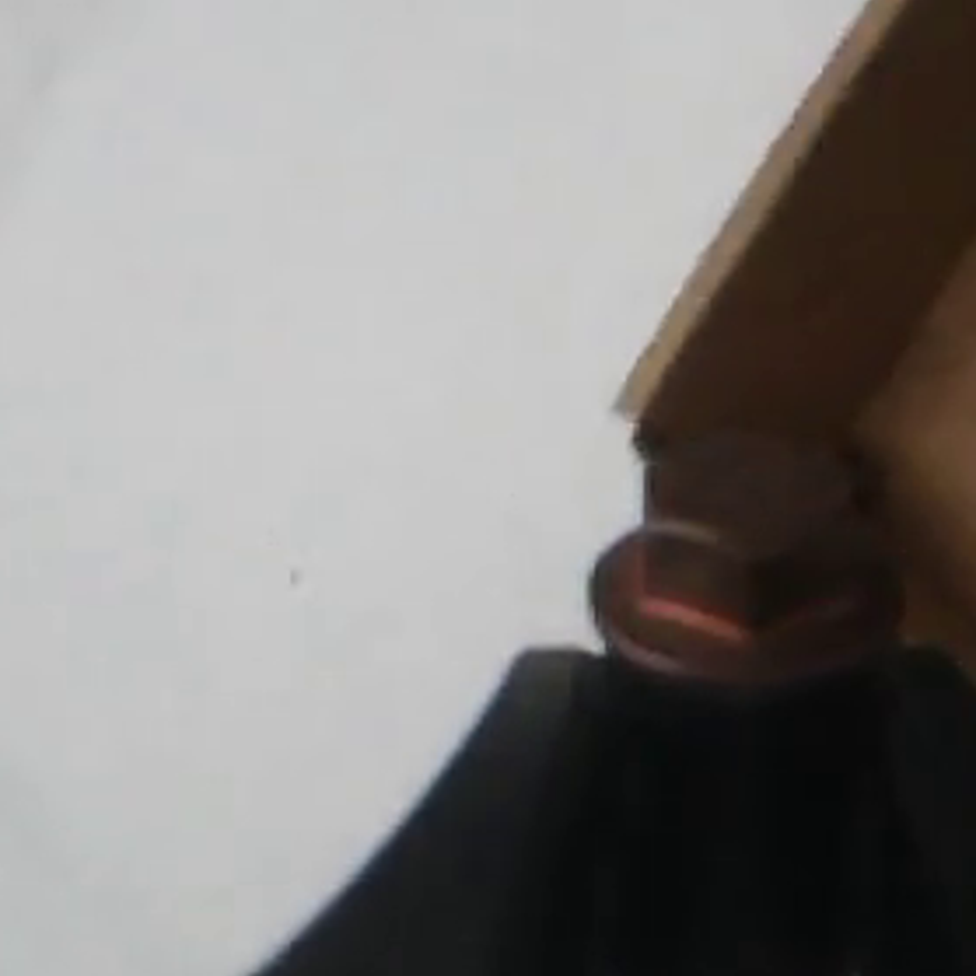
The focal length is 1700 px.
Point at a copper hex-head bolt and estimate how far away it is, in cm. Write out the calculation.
Location: (757, 575)
Edge pixels: (603, 559), (890, 559)
Apparent span = 890 − 603 = 287 px
Physical span ≈ 1.9 cm
Depth = focal length × physical span / apparent span = 1700 × 1.9 / 287 = 11.3 cm
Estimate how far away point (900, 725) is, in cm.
10.3
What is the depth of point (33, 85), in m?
0.425
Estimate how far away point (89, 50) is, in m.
0.412
